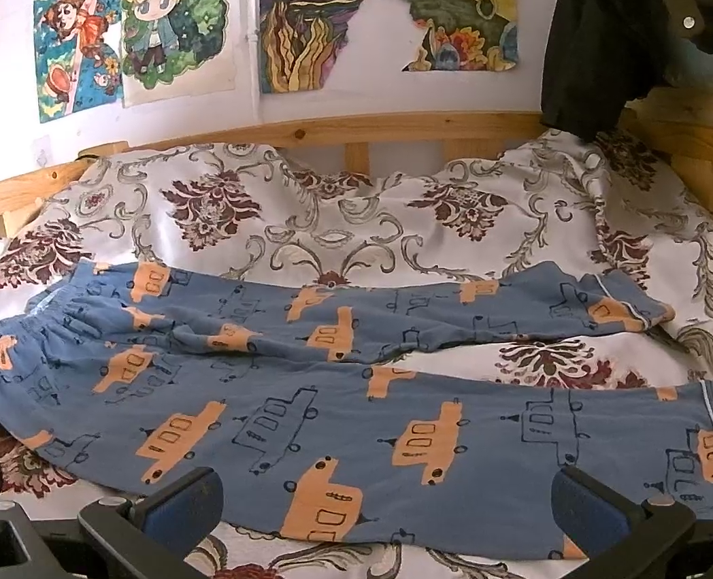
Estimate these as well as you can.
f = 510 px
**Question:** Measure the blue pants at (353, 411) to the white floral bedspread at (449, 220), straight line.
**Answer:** Estimated: 39.9 cm.

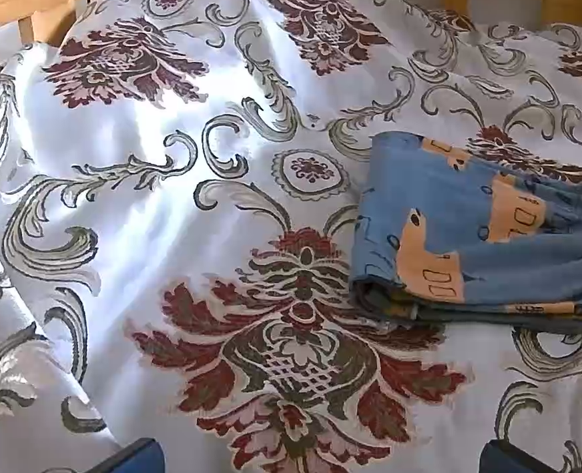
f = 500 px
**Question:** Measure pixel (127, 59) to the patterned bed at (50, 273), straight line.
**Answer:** Estimated: 24.3 cm.

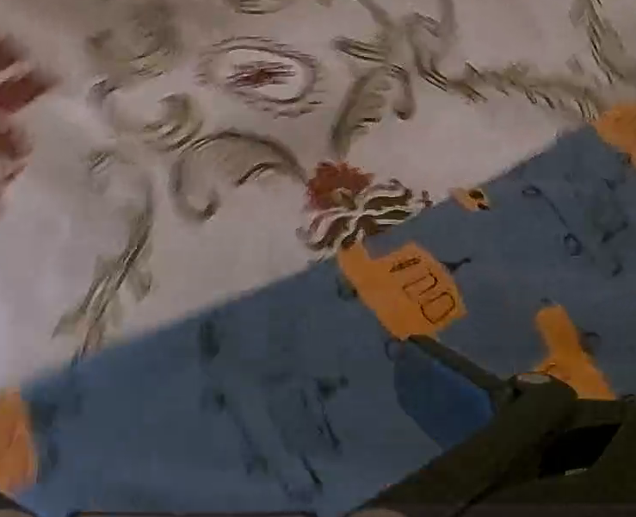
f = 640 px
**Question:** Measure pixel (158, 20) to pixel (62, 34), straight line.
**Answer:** Estimated: 6.0 cm.

